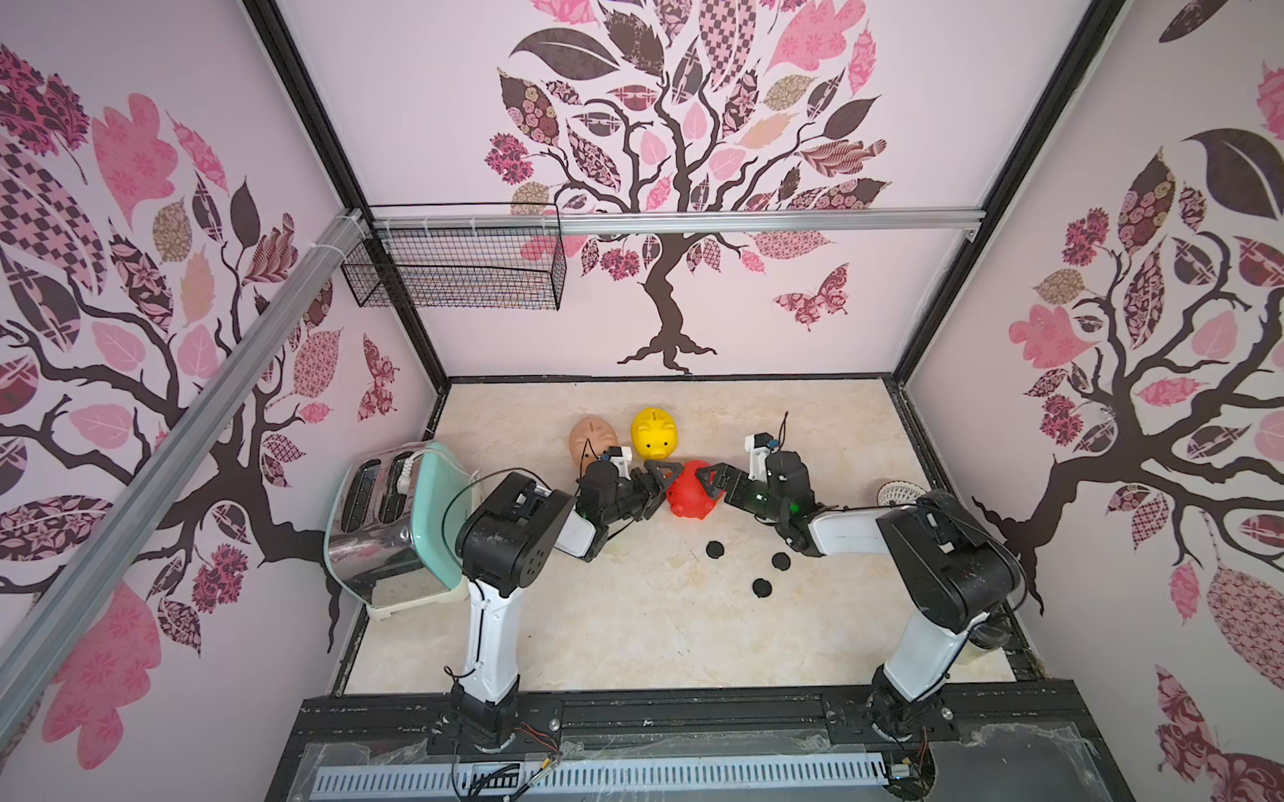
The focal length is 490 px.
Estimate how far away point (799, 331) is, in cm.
119.4
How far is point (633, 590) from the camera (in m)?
0.892
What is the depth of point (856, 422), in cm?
115.2
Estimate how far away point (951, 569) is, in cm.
50.2
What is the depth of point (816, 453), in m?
1.098
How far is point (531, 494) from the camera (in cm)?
63.6
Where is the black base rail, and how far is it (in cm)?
(784, 722), 76.4 cm
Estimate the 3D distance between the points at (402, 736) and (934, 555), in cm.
80.9
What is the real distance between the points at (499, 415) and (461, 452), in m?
0.130
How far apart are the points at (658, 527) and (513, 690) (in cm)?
40.2
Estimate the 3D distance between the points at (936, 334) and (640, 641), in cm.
95.1
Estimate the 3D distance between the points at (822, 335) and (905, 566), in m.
0.782
